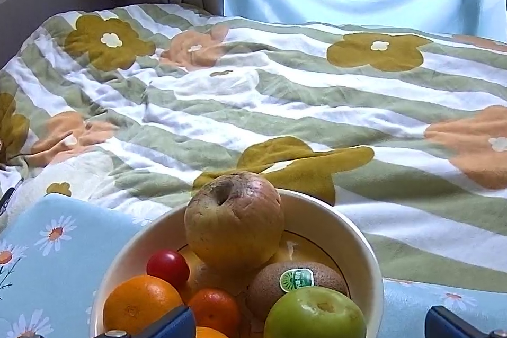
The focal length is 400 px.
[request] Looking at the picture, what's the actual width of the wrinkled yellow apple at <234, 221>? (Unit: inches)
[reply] Probably around 2.7in.
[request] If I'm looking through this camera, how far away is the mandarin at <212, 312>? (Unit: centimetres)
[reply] Estimated at 23.7cm.
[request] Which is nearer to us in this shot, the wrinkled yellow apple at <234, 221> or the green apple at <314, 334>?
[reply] It's the green apple.
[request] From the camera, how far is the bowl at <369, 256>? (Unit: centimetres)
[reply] 25.3cm or so.
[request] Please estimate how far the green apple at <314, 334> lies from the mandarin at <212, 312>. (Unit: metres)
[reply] It's about 0.081m.
